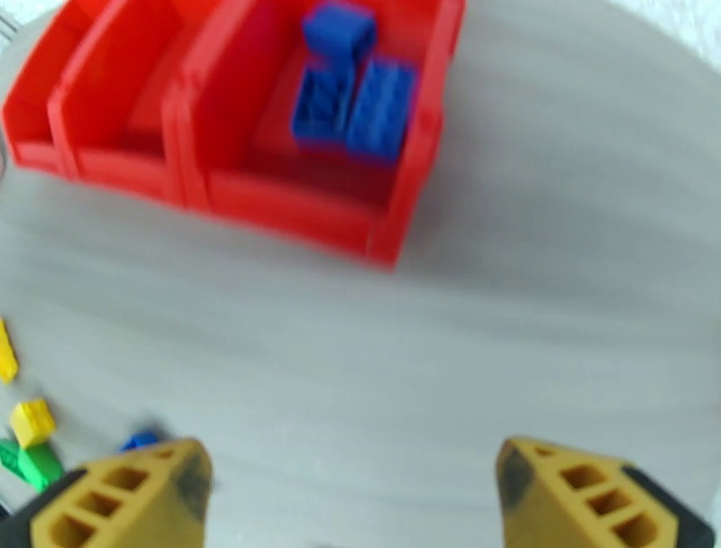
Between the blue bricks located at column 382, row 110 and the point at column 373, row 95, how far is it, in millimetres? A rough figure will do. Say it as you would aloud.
Thirteen millimetres.
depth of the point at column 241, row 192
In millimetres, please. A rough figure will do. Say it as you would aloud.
One hundred eighty-one millimetres.
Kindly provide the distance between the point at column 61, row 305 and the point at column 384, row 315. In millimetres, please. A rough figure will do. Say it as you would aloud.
Two hundred fifty-eight millimetres.
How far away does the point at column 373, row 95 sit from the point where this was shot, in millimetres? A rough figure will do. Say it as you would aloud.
Two hundred seven millimetres.
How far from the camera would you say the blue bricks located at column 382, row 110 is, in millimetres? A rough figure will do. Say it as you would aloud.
Two hundred four millimetres.
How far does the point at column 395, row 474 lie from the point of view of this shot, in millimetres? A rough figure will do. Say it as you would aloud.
Two hundred four millimetres.
